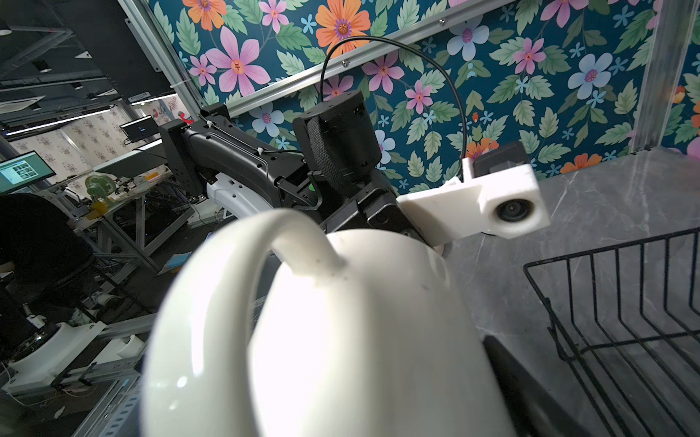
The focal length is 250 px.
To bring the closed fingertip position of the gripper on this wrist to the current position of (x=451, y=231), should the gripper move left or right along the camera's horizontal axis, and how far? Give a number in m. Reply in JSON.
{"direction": "right", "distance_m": 0.060}

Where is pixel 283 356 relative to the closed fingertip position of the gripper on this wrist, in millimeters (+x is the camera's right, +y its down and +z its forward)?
(-20, -16, -32)

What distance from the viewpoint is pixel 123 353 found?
0.610 m

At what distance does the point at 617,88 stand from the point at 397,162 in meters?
0.529

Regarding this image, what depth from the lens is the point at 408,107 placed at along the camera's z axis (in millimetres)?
610

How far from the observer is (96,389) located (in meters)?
0.566

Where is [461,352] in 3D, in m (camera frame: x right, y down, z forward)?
(0.027, 0.038, 0.070)

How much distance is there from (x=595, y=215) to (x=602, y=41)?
0.362 metres

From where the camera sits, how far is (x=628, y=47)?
0.529 m

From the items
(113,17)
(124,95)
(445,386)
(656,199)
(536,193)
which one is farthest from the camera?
(124,95)

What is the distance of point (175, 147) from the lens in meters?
0.328

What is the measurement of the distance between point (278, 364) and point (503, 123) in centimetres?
71.1

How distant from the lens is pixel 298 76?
0.553 meters

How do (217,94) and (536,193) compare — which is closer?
(536,193)

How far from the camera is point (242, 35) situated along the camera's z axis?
1.787 ft

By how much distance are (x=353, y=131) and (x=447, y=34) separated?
48.2 centimetres

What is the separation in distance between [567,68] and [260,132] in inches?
29.37

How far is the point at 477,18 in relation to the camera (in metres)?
0.517

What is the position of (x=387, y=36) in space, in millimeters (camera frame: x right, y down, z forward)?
(44, -345, 519)

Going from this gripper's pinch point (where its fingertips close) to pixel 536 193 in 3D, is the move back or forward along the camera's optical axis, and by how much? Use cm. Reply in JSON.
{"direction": "forward", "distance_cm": 4.1}

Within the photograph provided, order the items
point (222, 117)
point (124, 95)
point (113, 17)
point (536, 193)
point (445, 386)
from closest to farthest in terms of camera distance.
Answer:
point (445, 386), point (536, 193), point (222, 117), point (113, 17), point (124, 95)

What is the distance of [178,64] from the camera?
1.868 feet

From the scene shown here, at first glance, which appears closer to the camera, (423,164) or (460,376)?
(460,376)

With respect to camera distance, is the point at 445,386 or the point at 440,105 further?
the point at 440,105

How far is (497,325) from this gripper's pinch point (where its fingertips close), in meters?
0.369

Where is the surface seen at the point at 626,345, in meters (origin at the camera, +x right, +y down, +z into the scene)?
(0.325, 0.159, 0.307)

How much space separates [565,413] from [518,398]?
11 millimetres
